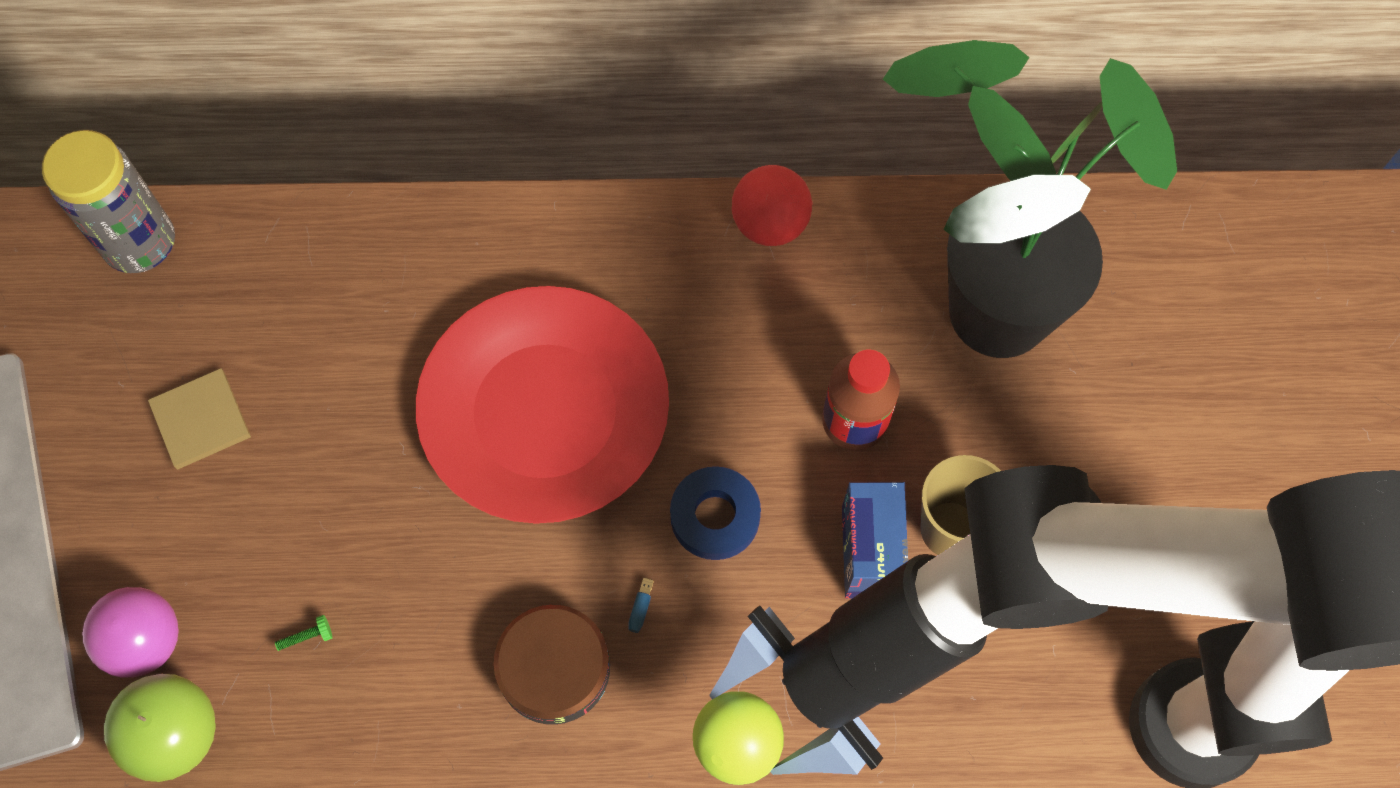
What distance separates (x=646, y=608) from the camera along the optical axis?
1183mm

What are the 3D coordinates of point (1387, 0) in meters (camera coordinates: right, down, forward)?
(0.640, -0.366, 1.441)

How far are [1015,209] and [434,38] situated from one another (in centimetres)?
66.6

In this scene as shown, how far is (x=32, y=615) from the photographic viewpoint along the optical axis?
117.7 cm

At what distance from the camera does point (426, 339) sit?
1272 millimetres

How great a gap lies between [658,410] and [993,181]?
359 millimetres

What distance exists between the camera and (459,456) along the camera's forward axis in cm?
122.2

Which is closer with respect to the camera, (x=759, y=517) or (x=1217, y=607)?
(x=1217, y=607)

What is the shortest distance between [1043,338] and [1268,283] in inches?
8.54

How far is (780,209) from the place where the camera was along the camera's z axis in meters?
1.247

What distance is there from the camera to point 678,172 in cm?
172.3

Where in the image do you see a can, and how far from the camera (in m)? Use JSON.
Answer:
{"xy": [552, 664], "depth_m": 1.142}

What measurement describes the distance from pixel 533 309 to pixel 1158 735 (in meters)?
0.583

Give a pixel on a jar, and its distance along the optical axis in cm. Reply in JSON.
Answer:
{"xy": [108, 201], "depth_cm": 118.5}

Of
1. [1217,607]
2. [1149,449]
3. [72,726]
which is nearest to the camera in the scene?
[1217,607]

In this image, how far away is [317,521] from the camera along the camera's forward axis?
3.991 feet

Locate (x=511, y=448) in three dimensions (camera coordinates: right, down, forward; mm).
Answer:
(-150, 43, 1234)

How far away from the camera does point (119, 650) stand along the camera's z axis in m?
1.119

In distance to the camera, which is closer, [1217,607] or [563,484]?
[1217,607]
